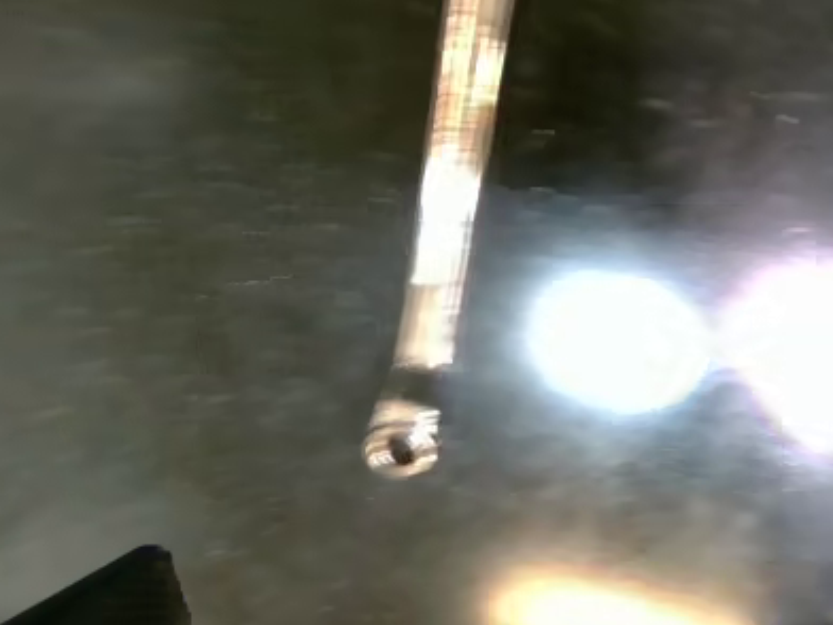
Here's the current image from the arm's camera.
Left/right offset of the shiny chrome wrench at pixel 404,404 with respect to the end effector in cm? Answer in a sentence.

I need to move sideways to line up with the shiny chrome wrench at pixel 404,404, and the move is 3.5 cm left.

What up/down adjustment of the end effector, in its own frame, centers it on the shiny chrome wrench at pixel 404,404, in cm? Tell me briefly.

Shift 4.0 cm down.

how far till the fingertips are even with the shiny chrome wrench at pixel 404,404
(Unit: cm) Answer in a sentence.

Measured along the approach axis, the fingertips are short of the shiny chrome wrench at pixel 404,404 by 10.8 cm.

